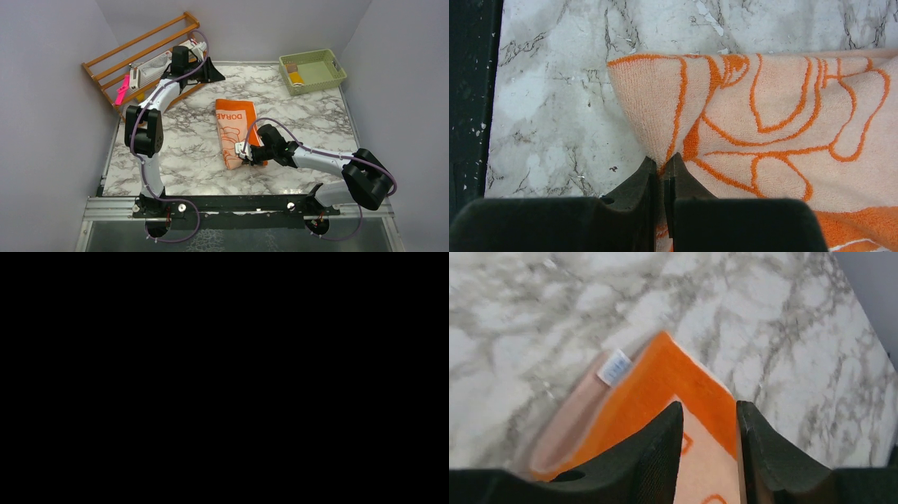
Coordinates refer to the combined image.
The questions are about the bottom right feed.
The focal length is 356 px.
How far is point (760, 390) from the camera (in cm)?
46.7
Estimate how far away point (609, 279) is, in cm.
35.4
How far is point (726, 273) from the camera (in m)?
0.475
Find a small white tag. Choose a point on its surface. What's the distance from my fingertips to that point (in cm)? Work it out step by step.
Where the fingertips would meet: pixel (708, 408), depth ≈ 14.9 cm
Small white tag: pixel (613, 366), depth ≈ 33.6 cm
Ahead = object depth - fingertip depth = 33.6 - 14.9 = 18.7 cm
Right of the fingertips ≈ -9.9 cm
Down from the fingertips ≈ -1.7 cm
Distance = √(ahead² + right² + down²) = √(18.7² + (-9.9)² + (-1.7)²) = 21.2 cm
